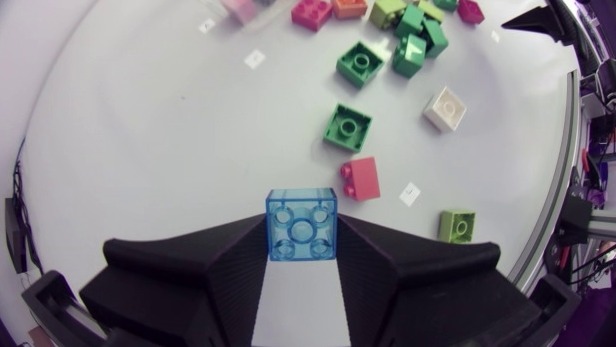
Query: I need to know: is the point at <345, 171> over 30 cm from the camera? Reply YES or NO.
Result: NO
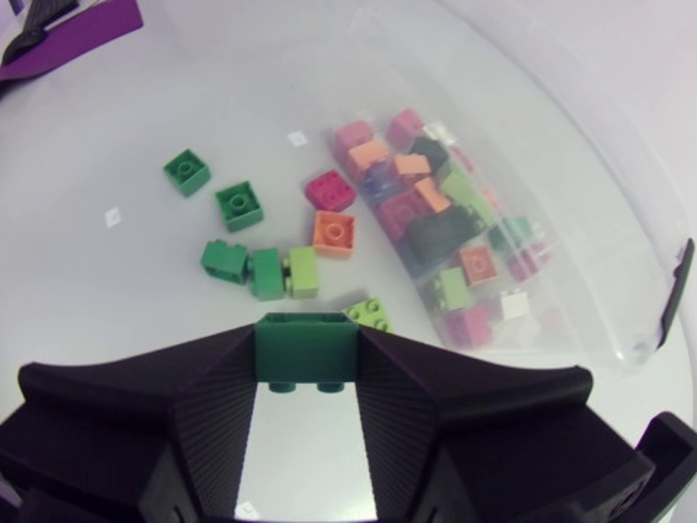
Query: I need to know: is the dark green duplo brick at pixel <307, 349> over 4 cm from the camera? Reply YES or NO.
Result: YES
